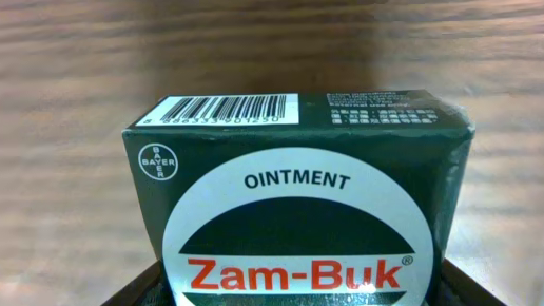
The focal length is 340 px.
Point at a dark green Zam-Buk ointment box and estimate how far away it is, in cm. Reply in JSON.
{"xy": [300, 218], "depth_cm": 6.5}
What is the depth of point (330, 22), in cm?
10.1
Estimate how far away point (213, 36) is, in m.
0.103
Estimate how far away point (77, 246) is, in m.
0.139
